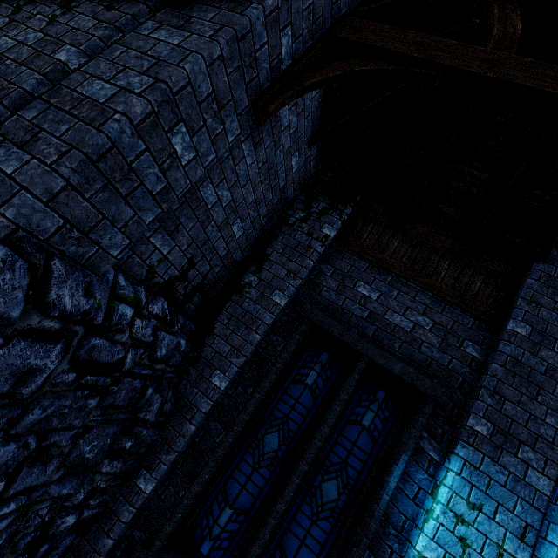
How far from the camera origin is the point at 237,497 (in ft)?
12.9

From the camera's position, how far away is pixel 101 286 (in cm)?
228

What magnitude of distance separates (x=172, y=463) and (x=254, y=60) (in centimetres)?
472

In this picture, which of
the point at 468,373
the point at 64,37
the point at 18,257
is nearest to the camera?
the point at 18,257

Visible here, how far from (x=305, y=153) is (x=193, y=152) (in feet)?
9.44

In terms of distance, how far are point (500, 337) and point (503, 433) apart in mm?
1255

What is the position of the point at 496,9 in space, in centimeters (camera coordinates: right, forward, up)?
(236, 303, 293)

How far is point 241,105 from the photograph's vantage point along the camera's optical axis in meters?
2.59

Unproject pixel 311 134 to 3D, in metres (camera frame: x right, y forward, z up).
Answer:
(0.54, 4.63, 2.40)

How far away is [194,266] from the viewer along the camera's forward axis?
3.77m

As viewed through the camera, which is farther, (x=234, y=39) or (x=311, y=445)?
(x=311, y=445)

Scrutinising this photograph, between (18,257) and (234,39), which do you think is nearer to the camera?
(18,257)

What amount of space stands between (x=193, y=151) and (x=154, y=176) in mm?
429

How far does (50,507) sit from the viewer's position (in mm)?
2850

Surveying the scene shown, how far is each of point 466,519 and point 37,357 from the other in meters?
4.47

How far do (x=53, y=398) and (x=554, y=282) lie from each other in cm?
617

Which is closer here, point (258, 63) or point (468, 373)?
point (258, 63)

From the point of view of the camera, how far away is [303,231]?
4.87 metres

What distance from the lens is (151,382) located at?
11.4 ft

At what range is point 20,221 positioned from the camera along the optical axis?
1.61 meters

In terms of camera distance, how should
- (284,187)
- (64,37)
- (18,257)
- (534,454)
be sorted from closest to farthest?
1. (18,257)
2. (64,37)
3. (534,454)
4. (284,187)

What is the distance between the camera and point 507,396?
3.57 meters

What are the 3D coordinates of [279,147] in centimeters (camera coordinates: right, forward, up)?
(1, 402, 189)
